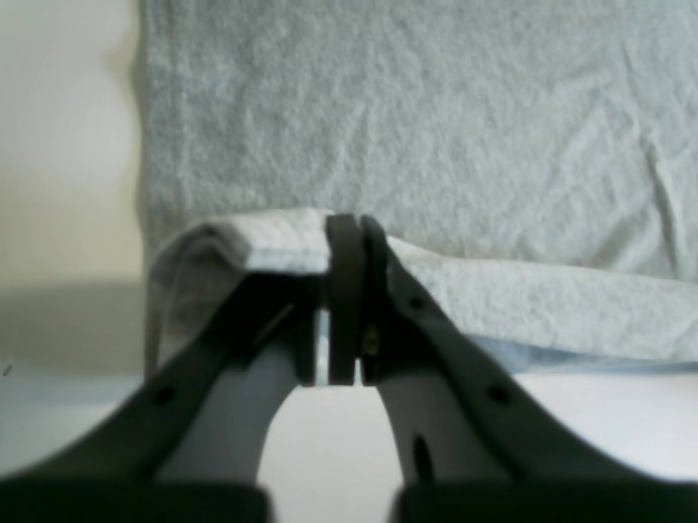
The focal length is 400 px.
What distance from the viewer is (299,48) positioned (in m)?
0.26

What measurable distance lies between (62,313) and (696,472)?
1.286 feet

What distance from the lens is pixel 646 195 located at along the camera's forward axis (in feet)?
1.06

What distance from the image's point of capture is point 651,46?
372 millimetres

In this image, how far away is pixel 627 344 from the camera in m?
0.25

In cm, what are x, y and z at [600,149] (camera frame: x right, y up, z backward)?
(19.8, 8.8, -31.9)

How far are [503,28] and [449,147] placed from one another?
127 mm

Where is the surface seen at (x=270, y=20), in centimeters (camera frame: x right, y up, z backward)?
(-5.1, 15.6, -25.5)

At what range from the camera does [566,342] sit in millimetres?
234

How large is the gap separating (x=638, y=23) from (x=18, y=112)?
49.6 cm

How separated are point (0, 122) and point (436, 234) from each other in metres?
0.25

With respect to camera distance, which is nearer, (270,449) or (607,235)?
(270,449)

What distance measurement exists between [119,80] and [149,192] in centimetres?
6.9

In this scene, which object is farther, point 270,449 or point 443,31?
point 443,31

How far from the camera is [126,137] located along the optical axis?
0.21 metres

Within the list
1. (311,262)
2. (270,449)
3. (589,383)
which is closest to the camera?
(311,262)

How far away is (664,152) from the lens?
343 mm

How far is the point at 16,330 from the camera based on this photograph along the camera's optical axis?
172 millimetres

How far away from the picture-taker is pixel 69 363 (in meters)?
0.17

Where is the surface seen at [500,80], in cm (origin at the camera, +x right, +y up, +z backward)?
(11.5, 13.7, -30.5)

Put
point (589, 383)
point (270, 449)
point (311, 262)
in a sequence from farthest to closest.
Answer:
1. point (589, 383)
2. point (270, 449)
3. point (311, 262)

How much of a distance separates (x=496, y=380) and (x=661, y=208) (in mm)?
352

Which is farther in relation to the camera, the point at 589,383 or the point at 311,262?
the point at 589,383
